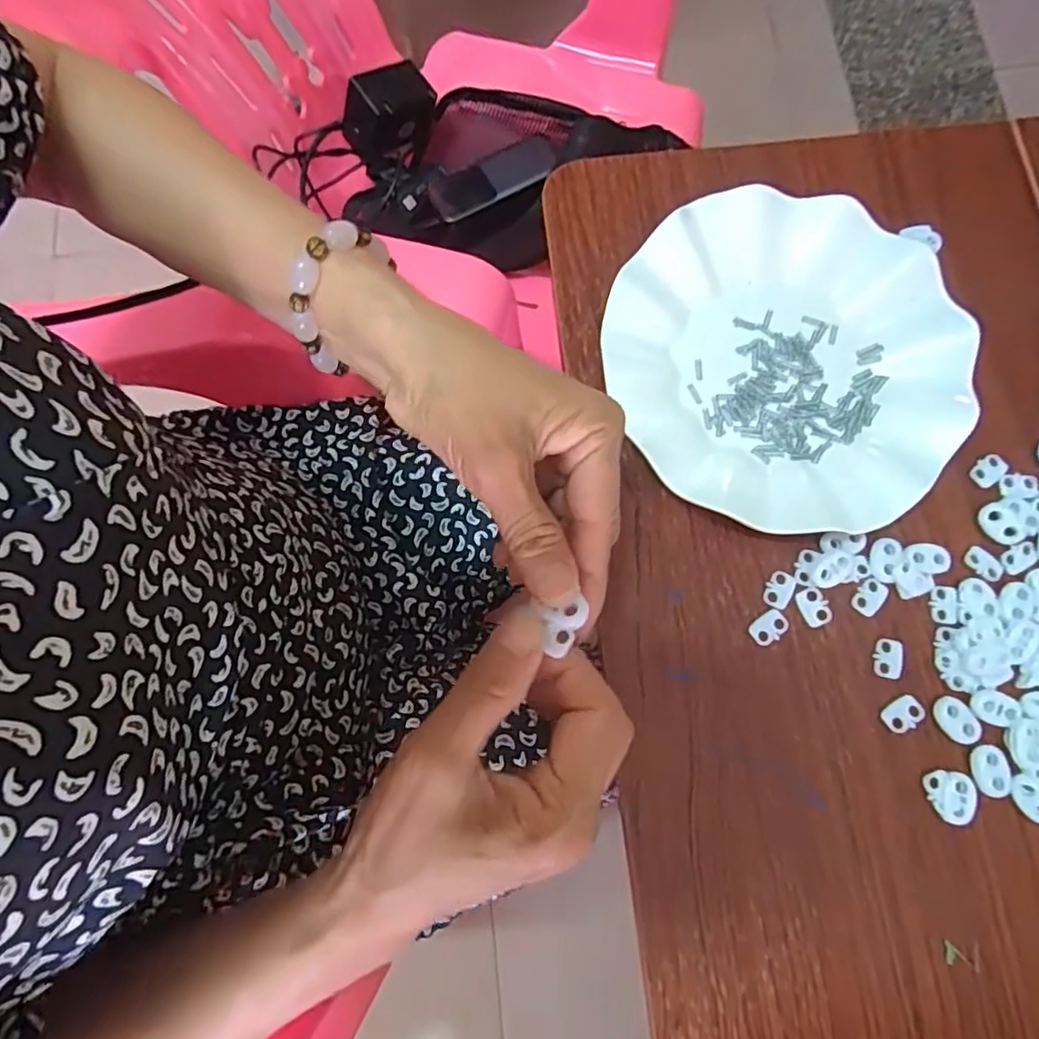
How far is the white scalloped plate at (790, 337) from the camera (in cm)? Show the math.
Edges: (600, 353), (978, 353)
Physical size ≈ 20.0 cm
Size in the image = 978 − 600 = 378 px
Focal length ≈ 620 px
Depth = focal length × physical size ÷ size in the image = 620 × 20.0 ÷ 378 = 32.8 cm
